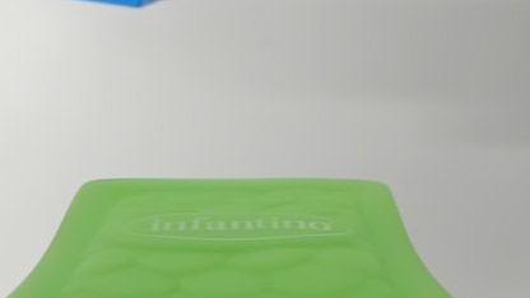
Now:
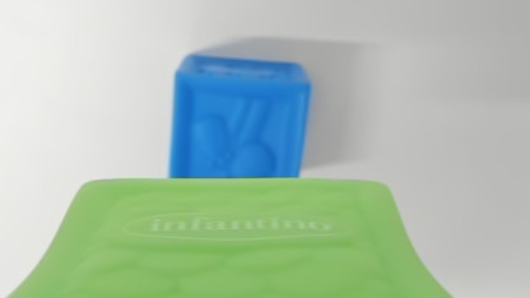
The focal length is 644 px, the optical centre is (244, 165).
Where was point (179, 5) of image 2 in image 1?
out of view
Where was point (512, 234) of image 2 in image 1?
[412, 85]
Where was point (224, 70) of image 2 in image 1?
out of view
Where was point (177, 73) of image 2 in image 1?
out of view
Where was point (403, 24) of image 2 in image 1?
out of view
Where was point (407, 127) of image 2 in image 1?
out of view
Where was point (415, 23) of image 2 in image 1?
out of view
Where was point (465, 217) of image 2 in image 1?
[359, 61]
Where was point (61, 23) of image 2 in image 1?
out of view
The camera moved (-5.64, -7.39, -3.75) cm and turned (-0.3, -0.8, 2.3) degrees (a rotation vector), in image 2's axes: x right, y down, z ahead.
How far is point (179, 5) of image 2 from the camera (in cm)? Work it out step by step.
In image 1: out of view, so can't triangulate
Estimated depth ~ 28.9 cm
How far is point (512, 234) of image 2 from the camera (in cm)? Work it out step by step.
In image 1: (412, 85)
Lens distortion: small
Corrected for the turn = (412, 85) rotated by (0.3, 0.8, -2.3) degrees = (418, 74)
Shift in y = 74 - 234 = -160 px
Pixels from centre = 74 - 165 = -91 px
Depth = (focal length * move down - pixels from centre * move ahead) / shift = (644 * (-7.39) - (-91) * (-3.75)) / (-160) = (-4759.16 - 341.25) / (-160) = -5100.41 / (-160) = 31.9 cm
